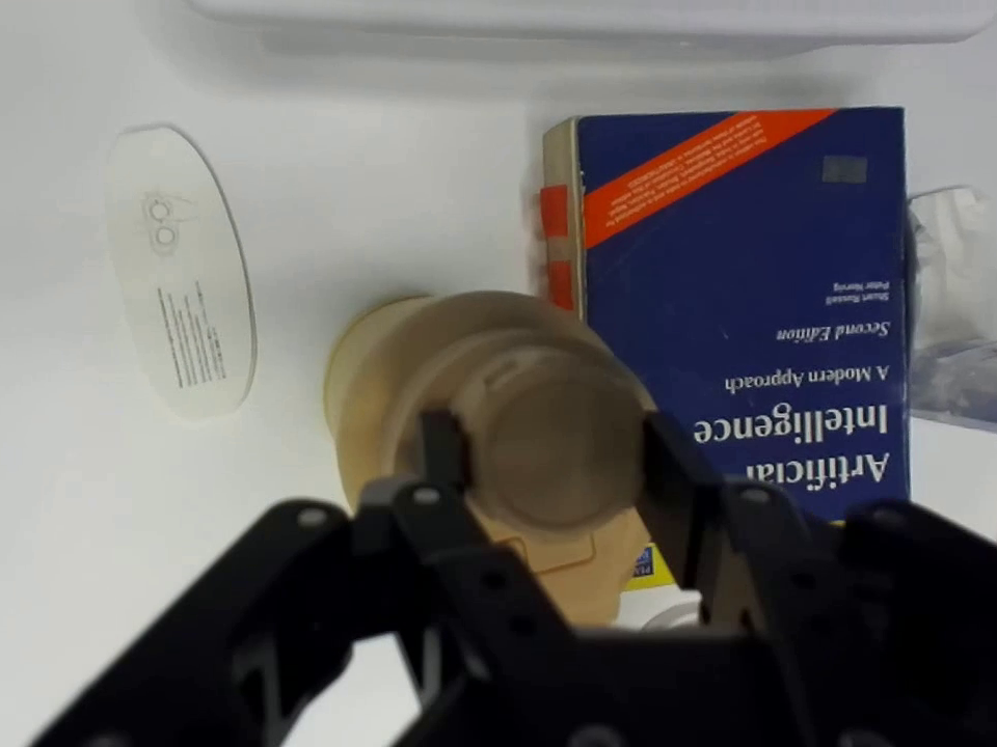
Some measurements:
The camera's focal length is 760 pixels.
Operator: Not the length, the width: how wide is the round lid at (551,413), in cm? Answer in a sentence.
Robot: The round lid at (551,413) has a width of 3.8 centimetres.
